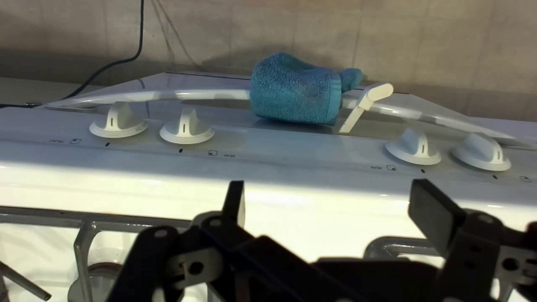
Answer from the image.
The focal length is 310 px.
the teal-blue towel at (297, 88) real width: 0.117 meters
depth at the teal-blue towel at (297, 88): 0.388 meters
